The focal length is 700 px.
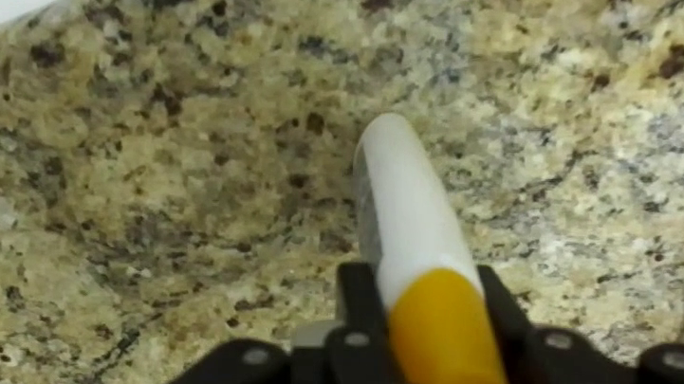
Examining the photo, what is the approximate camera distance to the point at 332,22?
0.20 metres

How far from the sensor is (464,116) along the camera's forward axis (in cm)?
21.9

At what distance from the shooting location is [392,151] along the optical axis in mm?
194

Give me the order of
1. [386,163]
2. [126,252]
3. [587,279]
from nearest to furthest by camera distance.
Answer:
1. [386,163]
2. [126,252]
3. [587,279]

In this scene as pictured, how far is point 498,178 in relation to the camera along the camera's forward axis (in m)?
0.23

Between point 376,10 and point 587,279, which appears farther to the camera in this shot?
point 587,279

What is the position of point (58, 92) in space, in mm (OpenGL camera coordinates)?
(-83, 29, -202)

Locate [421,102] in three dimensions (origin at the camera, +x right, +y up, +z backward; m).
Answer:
(0.024, 0.027, -0.216)

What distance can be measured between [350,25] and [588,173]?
0.309 feet

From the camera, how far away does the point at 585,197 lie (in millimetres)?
238

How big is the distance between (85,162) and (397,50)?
0.332ft

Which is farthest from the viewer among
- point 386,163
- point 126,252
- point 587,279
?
point 587,279

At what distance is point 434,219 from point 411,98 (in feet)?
0.20

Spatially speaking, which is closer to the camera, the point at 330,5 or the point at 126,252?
the point at 330,5

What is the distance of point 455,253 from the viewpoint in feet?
0.51

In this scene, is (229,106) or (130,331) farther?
(130,331)

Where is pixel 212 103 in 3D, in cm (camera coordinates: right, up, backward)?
(-3.9, 2.6, -20.8)

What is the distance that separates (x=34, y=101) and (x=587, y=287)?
198mm

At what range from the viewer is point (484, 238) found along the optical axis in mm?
242

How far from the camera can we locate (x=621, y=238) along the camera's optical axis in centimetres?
24.8

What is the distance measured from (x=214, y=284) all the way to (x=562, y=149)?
12.4 cm

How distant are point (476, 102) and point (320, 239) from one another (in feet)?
0.22

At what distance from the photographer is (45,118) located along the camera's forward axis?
0.20 metres
